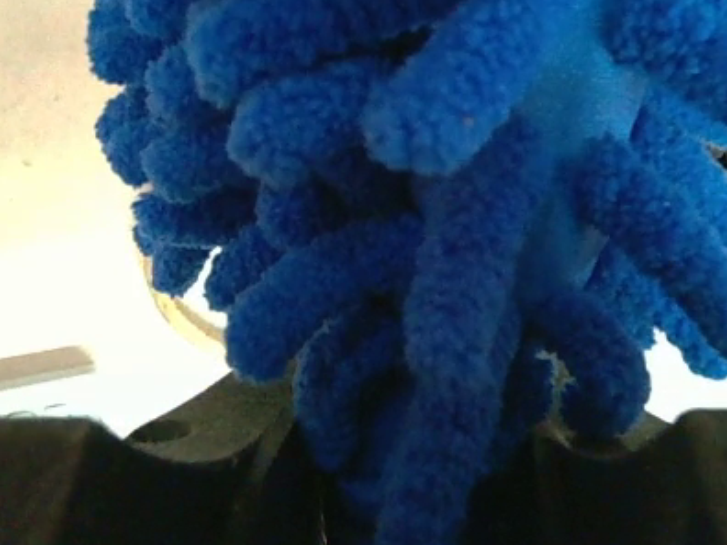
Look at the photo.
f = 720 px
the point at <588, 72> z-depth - 0.068 meters
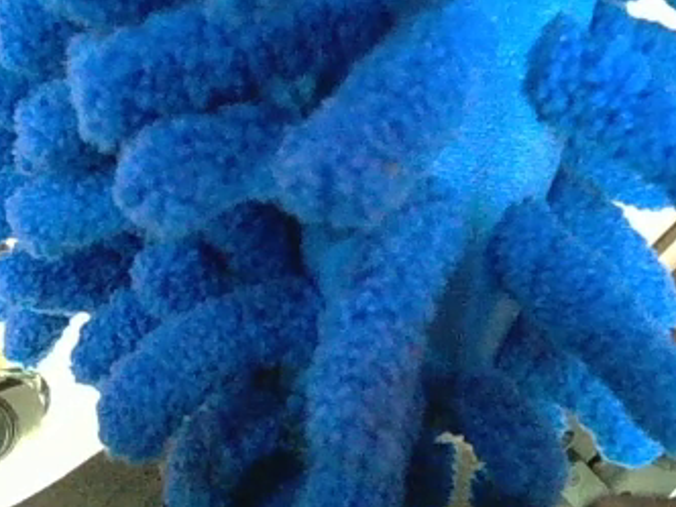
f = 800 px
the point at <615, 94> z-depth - 0.075 meters
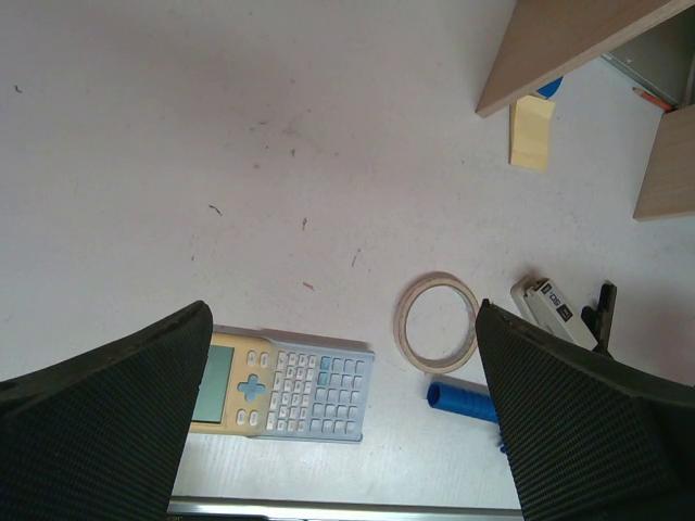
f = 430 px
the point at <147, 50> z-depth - 0.336 meters
